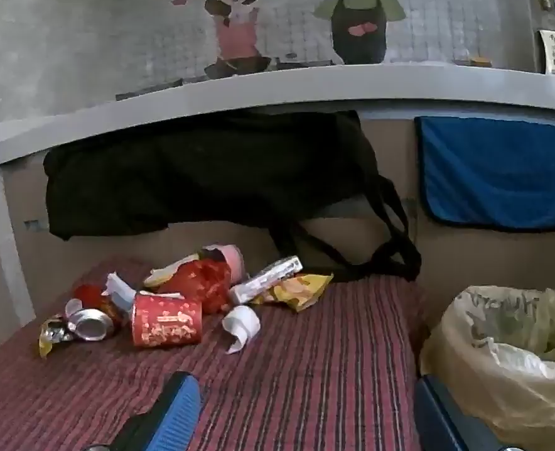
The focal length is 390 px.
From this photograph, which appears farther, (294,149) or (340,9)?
(340,9)

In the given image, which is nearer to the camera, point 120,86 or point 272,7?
point 272,7

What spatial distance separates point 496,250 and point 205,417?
50.5 cm

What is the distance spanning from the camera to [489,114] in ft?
1.691

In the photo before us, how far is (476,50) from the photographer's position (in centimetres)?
96.0

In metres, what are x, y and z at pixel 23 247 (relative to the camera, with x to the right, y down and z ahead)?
(-0.658, 0.035, 0.844)

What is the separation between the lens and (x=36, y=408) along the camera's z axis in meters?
0.338

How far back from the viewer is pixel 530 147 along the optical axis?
1.634ft

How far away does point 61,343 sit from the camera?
0.477 m

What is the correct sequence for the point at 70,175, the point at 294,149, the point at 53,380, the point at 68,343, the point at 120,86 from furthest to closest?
the point at 120,86 > the point at 70,175 > the point at 294,149 > the point at 68,343 > the point at 53,380

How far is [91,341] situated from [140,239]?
28.6 centimetres

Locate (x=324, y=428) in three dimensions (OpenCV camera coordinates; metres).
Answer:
(0.040, 0.175, 0.300)

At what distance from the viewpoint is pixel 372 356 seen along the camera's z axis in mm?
398

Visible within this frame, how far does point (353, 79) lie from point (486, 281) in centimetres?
38.8

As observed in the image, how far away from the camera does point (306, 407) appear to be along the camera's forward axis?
0.331 m

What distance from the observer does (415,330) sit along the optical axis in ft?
1.623

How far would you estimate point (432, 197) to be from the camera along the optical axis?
1.826 feet

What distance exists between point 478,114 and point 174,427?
58.9 centimetres

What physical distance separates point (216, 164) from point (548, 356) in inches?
22.00

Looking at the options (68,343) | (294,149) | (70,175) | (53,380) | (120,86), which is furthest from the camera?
(120,86)

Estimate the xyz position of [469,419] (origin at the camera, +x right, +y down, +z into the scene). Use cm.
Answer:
(4.9, 4.8, 8.0)

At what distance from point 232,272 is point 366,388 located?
29.0 centimetres
